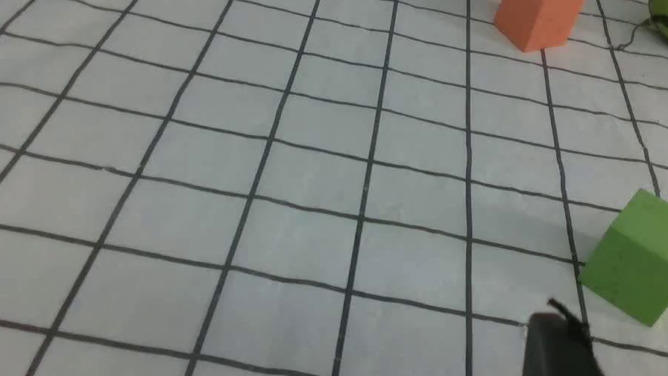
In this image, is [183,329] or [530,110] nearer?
[183,329]

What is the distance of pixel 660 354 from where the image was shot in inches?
10.31

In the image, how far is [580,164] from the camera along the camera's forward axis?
1.124ft

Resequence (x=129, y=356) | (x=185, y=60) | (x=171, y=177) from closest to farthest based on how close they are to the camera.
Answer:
(x=129, y=356) → (x=171, y=177) → (x=185, y=60)

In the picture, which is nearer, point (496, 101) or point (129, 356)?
point (129, 356)

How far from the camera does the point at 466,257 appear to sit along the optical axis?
28.5cm

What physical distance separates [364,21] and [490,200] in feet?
0.514

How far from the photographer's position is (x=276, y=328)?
9.66 inches

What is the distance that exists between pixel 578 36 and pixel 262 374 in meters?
0.324

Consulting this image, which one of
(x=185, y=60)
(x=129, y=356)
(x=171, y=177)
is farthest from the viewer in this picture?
(x=185, y=60)

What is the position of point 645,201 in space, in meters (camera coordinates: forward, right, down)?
(0.274, 0.129, 0.006)

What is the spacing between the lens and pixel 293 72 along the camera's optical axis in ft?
1.191

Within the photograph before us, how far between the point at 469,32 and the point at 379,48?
0.220 feet

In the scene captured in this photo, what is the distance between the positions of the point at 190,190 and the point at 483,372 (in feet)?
0.460

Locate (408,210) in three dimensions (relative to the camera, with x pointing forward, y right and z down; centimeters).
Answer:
(30.0, 3.3, 1.0)

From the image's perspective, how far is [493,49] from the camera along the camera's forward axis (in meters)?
0.411

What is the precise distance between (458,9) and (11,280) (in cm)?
31.7

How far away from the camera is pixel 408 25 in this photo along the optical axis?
1.367 feet

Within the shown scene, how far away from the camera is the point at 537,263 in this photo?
288 millimetres

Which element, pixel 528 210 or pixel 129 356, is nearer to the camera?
pixel 129 356

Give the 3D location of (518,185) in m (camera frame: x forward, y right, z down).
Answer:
(0.324, 0.090, -0.001)

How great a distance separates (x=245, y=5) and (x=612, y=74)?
0.750 ft

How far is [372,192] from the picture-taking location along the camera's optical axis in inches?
12.01
